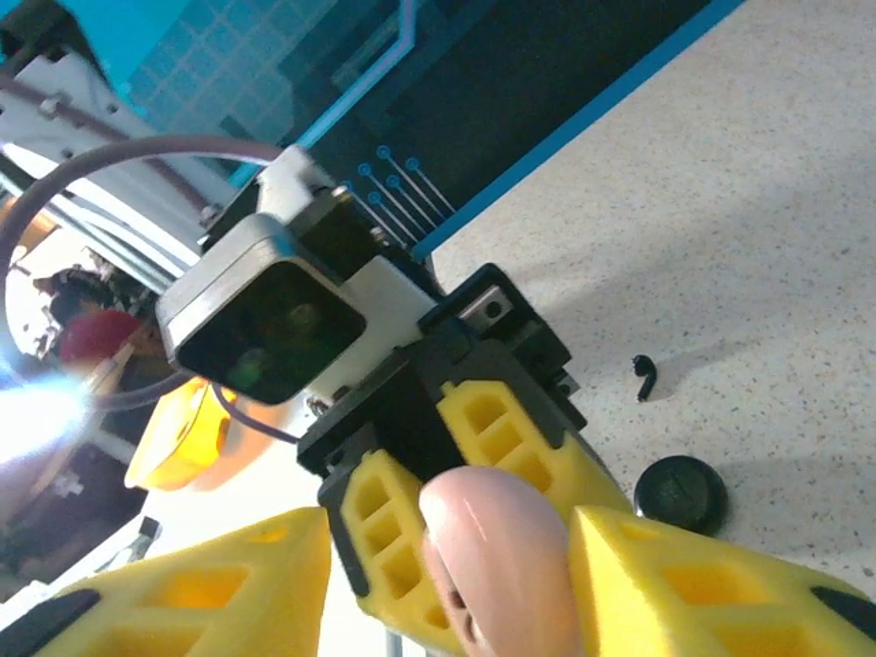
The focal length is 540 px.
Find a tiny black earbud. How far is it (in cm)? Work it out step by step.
Pixel: (648, 374)
Edges: (643, 355), (648, 396)
Apparent size = sqrt((648 - 643)**2 + (396 - 355)**2) = 41 px
Actual size ~ 2.8 cm
Depth = focal length * actual size / apparent size = 540 * 2.8 / 41 = 36.9 cm
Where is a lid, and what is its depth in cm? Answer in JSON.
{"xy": [496, 541], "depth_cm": 9.4}
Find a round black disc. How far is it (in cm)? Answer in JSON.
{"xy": [679, 493], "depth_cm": 28.9}
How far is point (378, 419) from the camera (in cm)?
17.7
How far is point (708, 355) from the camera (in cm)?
35.3
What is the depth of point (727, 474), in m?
0.30
